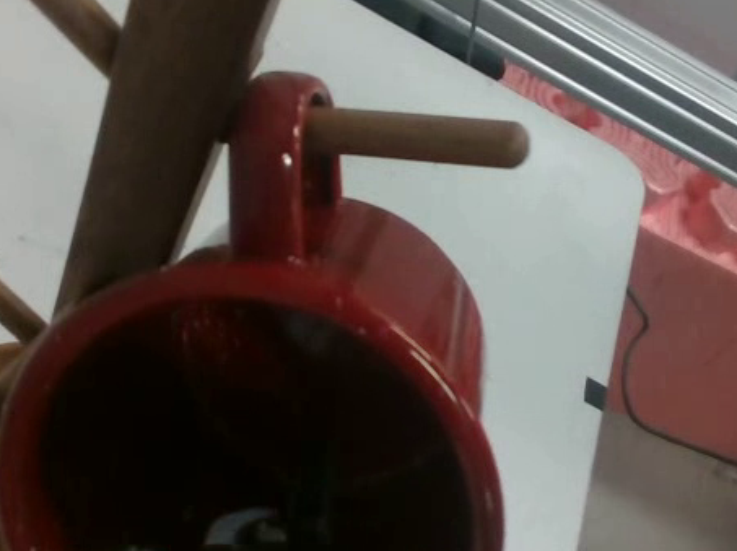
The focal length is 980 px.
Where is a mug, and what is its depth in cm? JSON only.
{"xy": [178, 405], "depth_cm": 23.9}
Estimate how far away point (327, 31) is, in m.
0.632
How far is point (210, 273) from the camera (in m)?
0.173
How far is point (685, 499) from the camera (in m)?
1.309
